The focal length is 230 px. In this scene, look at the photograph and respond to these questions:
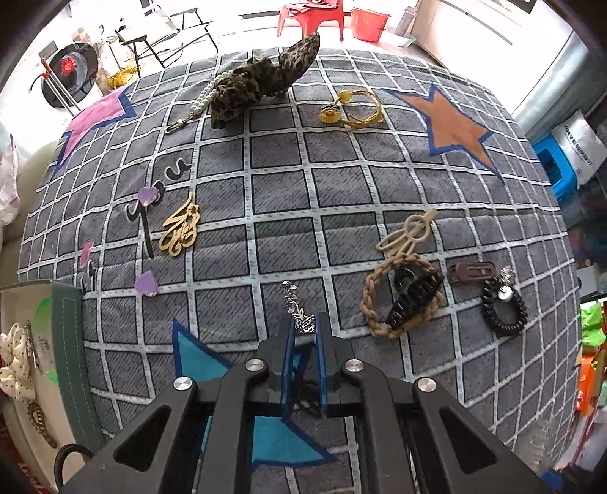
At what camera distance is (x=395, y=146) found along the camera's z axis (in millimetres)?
174

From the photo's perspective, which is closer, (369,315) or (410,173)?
(369,315)

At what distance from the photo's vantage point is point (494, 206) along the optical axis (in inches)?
6.59

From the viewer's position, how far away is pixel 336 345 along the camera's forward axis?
0.311ft

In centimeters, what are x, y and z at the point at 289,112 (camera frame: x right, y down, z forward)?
(-1.5, -13.1, 17.9)

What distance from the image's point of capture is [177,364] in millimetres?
123

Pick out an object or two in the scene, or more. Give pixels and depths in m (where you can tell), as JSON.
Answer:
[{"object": "small silver clip", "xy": [298, 310]}, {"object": "thin black clip", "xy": [305, 395], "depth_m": 0.123}, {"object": "blue star", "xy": [197, 361], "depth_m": 0.124}, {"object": "tray", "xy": [66, 342]}, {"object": "spotted scrunchie", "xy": [15, 361]}, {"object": "grey checked cloth", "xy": [342, 198], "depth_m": 0.157}]

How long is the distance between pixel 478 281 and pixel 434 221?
61 millimetres

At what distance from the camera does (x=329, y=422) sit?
0.389 ft

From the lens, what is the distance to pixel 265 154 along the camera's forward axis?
0.539 feet

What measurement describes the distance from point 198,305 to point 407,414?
0.418 ft

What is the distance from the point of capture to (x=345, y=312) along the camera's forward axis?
0.138 m

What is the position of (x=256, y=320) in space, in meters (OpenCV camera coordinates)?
(-0.029, 0.036, 0.134)

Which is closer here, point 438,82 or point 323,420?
point 323,420

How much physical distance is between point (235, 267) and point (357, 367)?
95 millimetres

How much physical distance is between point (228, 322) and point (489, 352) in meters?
0.196

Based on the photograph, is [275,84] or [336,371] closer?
[336,371]

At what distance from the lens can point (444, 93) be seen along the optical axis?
21.4cm
